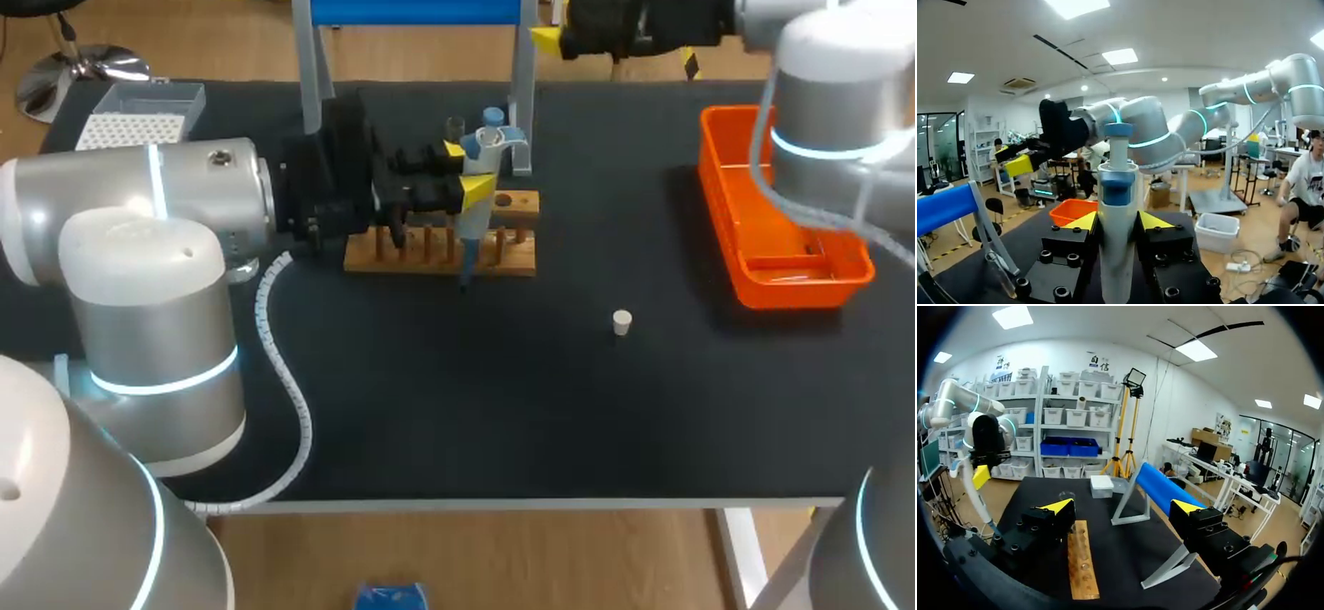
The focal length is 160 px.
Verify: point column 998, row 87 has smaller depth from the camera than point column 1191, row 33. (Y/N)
N
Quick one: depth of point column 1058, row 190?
roughly 8.5 ft
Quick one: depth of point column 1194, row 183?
roughly 10.2 ft
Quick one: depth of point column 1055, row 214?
roughly 1.8 ft
